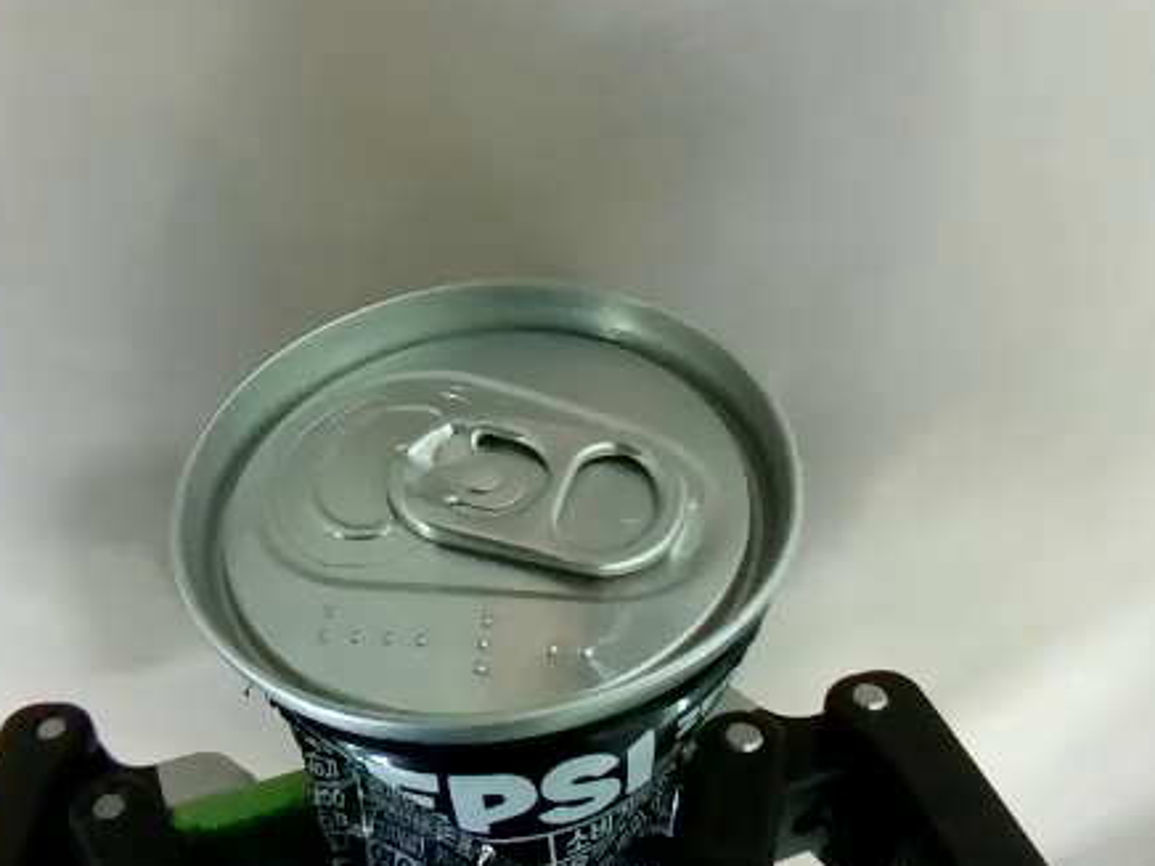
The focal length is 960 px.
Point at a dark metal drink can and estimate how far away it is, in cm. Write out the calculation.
Location: (486, 530)
Opposite edges: (182, 493), (707, 706)
Span in pixels = √((707 − 182)² + (706 − 493)²) = 567 px
Real span ≈ 5.9 cm
Distance = focal length × real span ÷ span in pixels = 960 × 5.9 ÷ 567 = 10.0 cm
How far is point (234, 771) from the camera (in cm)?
11.2
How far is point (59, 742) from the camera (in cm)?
10.6
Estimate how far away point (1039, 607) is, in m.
0.155
